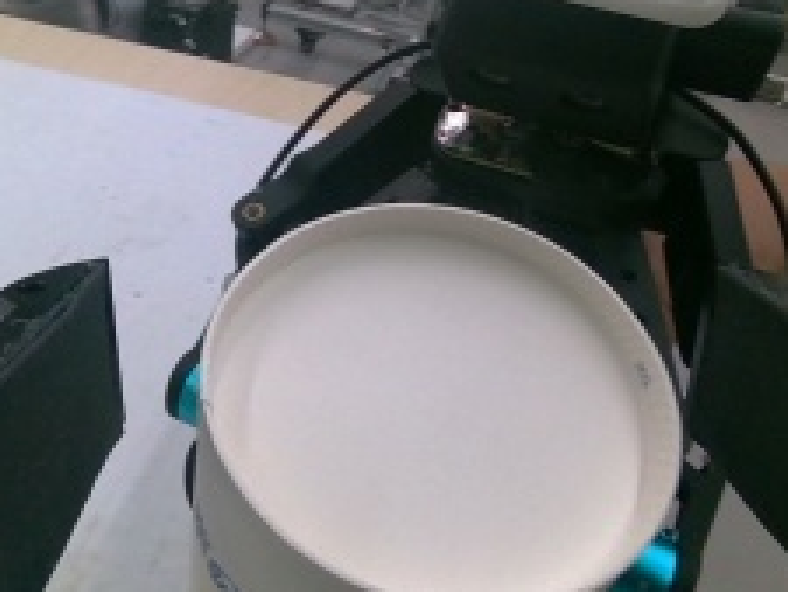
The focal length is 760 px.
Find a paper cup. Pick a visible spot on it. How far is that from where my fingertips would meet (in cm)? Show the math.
Where the fingertips would meet: pixel (401, 347), depth ~ 11.4 cm
Paper cup: pixel (443, 429), depth ~ 8.5 cm
Ahead = object depth - fingertip depth = 8.5 - 11.4 = -2.9 cm
Right of the fingertips ~ 0.2 cm
Down from the fingertips ~ 0.7 cm
Total distance = sqrt(ahead**2 + right**2 + down**2) = sqrt((-2.9)**2 + 0.2**2 + 0.7**2) = 3.0 cm
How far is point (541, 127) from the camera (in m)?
0.159
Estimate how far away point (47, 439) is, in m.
0.081
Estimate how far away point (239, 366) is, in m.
0.088
